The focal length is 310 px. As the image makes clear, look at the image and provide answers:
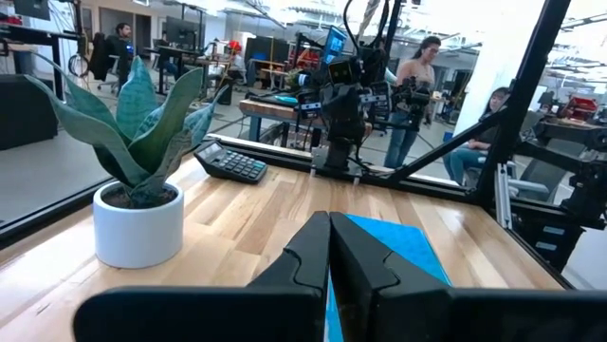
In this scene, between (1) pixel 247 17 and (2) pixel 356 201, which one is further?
(1) pixel 247 17

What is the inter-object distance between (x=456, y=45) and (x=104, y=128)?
509.3 cm

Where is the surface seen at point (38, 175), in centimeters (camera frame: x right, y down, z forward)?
(-198.8, 1.0, 225.9)

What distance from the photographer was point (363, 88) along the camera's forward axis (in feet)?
2.038

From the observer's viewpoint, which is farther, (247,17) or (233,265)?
(247,17)

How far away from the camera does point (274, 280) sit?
60 mm

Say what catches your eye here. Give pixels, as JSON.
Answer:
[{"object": "box", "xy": [406, 241]}]

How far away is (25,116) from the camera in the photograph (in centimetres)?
268.1

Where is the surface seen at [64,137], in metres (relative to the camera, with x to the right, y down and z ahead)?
(-2.455, -0.373, 3.098)

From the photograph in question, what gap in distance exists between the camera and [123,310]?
0.034 m

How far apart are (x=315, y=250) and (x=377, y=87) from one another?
0.588 m

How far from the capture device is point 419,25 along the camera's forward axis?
4250 mm

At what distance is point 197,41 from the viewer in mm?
4071

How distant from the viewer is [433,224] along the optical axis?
0.612 meters

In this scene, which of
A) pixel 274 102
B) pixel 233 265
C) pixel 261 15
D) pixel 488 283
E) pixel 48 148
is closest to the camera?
pixel 233 265

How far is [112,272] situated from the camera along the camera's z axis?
1.131 ft

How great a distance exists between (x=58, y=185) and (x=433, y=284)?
9.101ft

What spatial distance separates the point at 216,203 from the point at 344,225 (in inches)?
18.98
